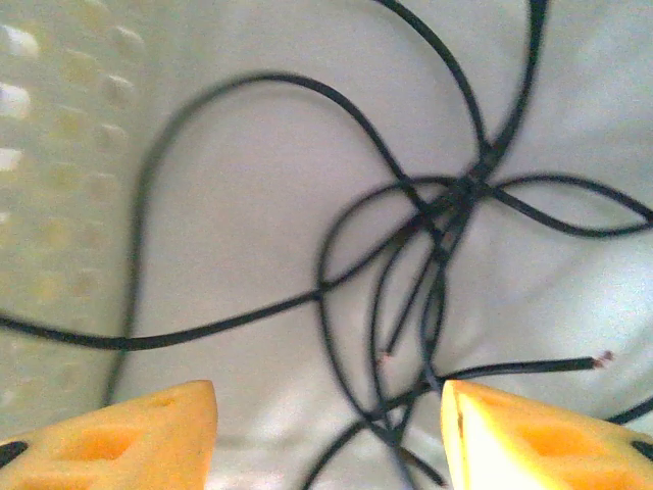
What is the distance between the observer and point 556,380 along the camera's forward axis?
0.130 metres

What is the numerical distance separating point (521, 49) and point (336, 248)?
0.089 m

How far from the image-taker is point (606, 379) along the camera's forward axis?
0.128 meters

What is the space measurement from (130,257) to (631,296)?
0.550 feet

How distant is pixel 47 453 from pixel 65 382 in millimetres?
77

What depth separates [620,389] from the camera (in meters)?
0.128

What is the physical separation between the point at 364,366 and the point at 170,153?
10.0 cm

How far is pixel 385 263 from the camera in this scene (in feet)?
0.441

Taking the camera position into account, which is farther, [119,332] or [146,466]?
[119,332]

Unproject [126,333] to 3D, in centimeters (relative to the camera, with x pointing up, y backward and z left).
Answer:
(-3.0, -14.2, 7.1)

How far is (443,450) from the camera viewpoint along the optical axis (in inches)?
5.23

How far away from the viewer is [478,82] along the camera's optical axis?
0.432ft

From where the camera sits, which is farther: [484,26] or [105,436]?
[484,26]

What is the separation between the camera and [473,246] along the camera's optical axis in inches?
5.19

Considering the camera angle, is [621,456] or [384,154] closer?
[621,456]

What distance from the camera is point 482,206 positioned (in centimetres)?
13.2

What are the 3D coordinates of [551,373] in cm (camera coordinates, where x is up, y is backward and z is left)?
(-4.0, -13.0, -7.3)
